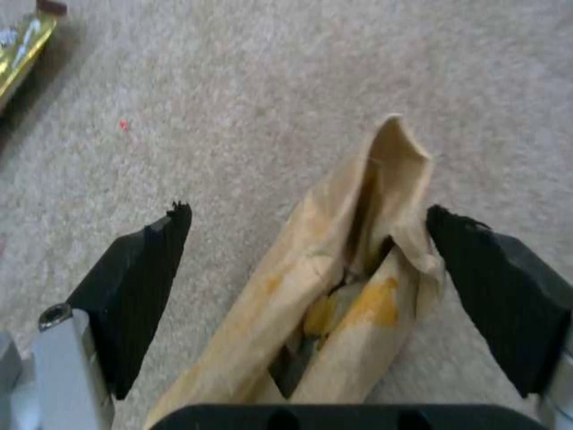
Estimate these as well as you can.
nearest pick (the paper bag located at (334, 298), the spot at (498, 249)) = the spot at (498, 249)
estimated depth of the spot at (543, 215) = 15 cm
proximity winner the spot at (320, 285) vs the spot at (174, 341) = the spot at (320, 285)
